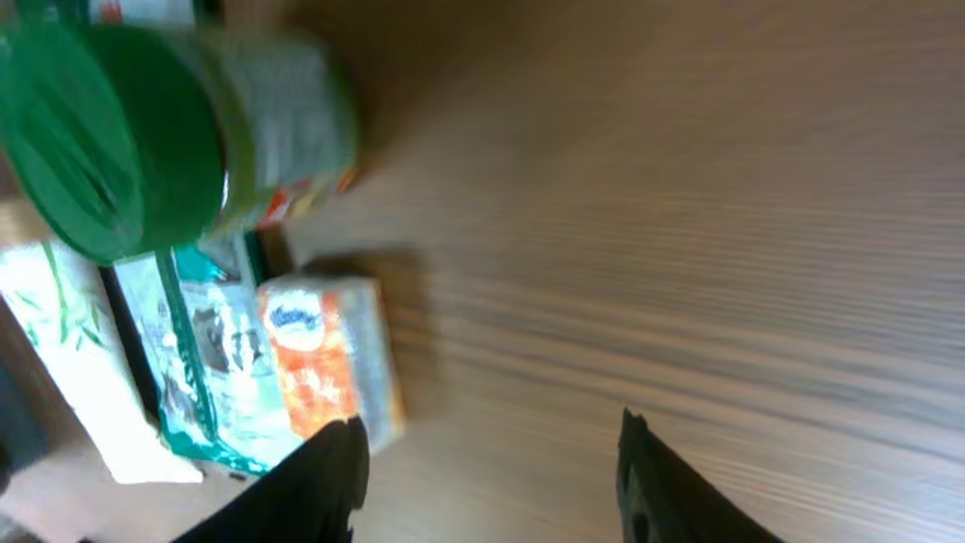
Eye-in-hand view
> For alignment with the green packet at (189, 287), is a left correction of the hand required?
Yes
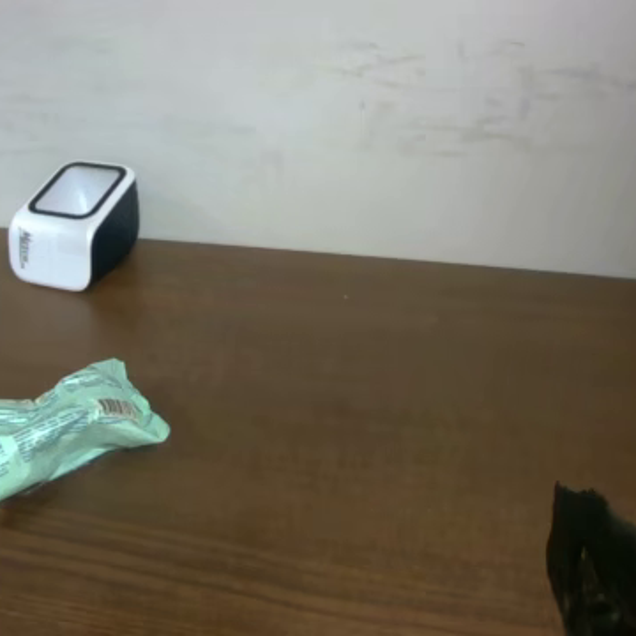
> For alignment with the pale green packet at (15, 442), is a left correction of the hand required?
Yes
